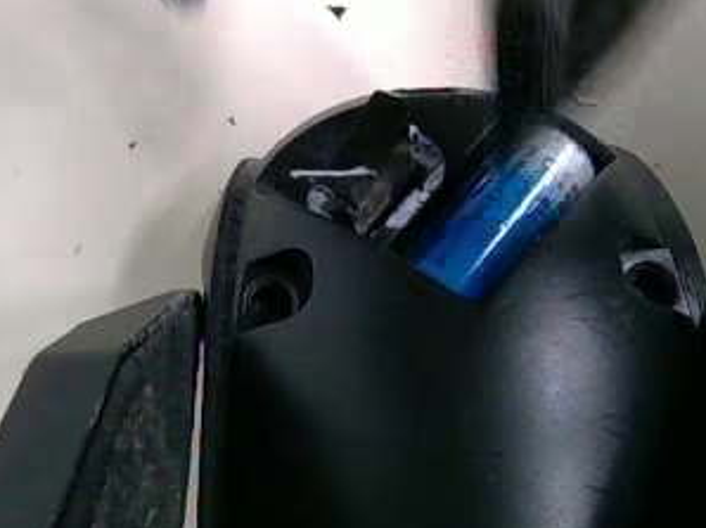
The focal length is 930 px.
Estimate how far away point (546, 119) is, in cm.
9.9
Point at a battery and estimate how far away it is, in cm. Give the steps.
Location: (503, 209)
Edges: (440, 282), (570, 135)
Size in pixels = sqrt((570 - 440)^2 + (282 - 135)^2) = 196 px
Real size: about 2.1 cm
Distance = focal length * real size / size in pixels = 930 * 2.1 / 196 = 10.0 cm
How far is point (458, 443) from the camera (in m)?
0.085
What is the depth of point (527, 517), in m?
0.082
